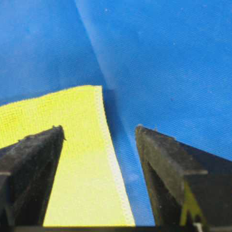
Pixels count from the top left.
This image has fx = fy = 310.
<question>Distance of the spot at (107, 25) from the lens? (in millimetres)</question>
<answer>About 263 mm.</answer>
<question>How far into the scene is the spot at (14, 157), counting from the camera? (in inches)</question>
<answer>About 3.9 in.</answer>
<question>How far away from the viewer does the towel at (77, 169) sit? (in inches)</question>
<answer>About 9.2 in.</answer>
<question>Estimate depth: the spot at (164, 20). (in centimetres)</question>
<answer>About 27.0 cm.</answer>
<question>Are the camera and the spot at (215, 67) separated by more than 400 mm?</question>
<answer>No.</answer>
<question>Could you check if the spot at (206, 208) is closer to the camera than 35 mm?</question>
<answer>No.</answer>
